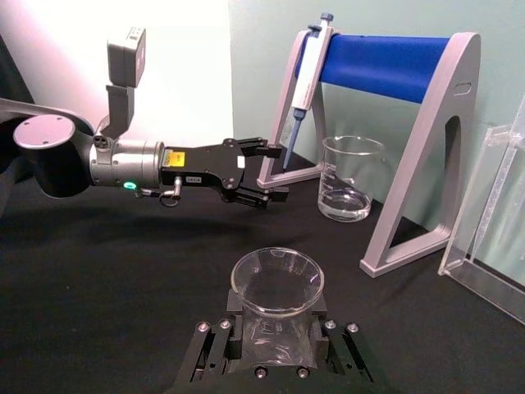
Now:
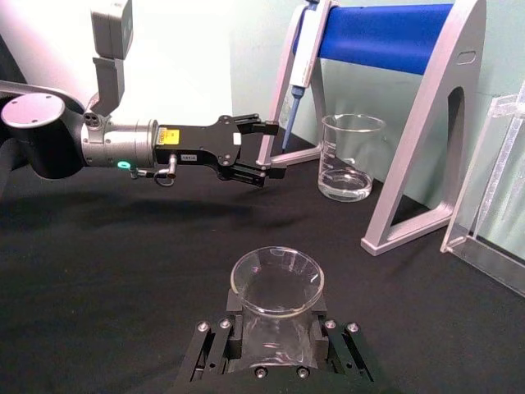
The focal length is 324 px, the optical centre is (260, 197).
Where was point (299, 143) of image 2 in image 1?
[299, 161]
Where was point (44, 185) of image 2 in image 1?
[47, 200]
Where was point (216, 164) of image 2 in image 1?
[220, 187]
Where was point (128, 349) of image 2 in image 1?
[128, 369]
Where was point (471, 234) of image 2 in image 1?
[468, 257]
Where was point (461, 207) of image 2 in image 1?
[458, 230]
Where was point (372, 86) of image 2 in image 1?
[372, 109]
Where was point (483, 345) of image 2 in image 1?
[481, 372]
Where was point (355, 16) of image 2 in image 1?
[356, 45]
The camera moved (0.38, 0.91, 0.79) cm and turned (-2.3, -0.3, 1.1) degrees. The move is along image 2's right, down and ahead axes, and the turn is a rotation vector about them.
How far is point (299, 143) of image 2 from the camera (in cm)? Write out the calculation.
In image 1: (299, 161)
Lens distortion: small
Without the rotation = (299, 161) rotated by (2.3, 0.3, -1.1) degrees = (300, 147)
Disparity in y = 147 - 143 = 4 px, too small to triangulate
Depth by eye ≈ 73.2 cm
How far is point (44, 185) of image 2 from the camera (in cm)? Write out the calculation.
In image 1: (47, 200)
Lens distortion: small
Without the rotation = (47, 200) rotated by (2.3, 0.3, -1.1) degrees = (49, 191)
Disparity in y = 191 - 185 = 6 px, too small to triangulate
Depth by eye ≈ 55.3 cm
